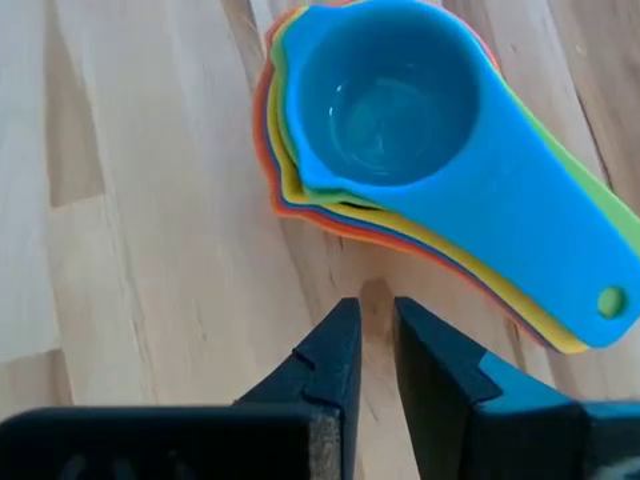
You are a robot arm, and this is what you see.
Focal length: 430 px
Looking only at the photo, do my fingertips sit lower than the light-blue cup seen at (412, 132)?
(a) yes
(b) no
(a)
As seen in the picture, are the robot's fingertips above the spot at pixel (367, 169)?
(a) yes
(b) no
(b)
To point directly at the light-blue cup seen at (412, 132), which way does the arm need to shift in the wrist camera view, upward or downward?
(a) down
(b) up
(b)
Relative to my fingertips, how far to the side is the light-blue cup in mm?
14 mm to the right.
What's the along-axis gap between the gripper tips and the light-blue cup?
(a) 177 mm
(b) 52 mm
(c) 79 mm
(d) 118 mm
(b)
